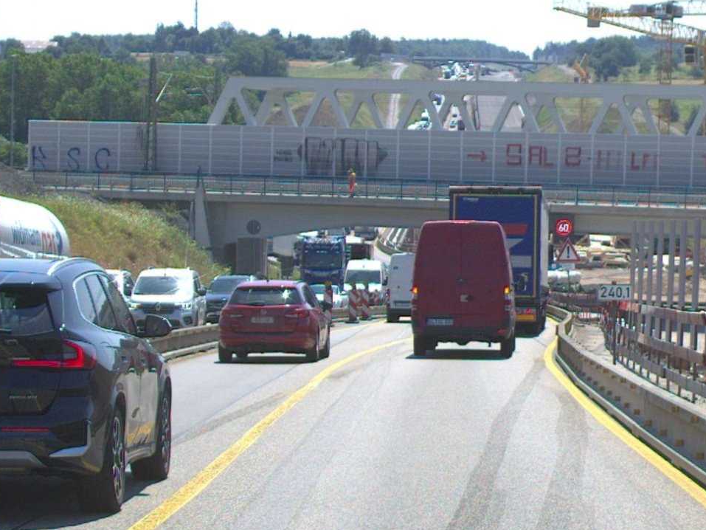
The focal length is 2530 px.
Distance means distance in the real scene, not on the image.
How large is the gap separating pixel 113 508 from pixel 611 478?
5.48 metres

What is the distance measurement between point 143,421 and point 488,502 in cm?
268

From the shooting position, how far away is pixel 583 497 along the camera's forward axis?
58.6ft

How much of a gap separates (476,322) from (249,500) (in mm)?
30854

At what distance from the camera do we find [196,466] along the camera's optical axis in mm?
20472

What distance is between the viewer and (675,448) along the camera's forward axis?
2276cm

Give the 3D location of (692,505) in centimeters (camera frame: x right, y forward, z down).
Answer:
(234, 1731, 164)

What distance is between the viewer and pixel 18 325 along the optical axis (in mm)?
14906

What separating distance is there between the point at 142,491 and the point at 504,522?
325 centimetres

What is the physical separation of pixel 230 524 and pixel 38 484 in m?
1.23

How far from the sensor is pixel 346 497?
17.6m

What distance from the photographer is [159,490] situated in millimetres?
18049

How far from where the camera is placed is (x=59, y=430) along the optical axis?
1473 cm

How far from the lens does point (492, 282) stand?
4823 centimetres

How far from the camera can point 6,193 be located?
52.3m

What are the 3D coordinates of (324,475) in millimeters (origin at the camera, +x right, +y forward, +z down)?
(-220, 19532, 1616)

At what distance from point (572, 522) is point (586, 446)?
7.49m

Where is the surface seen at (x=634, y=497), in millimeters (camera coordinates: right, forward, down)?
(1992, 17837, 1639)
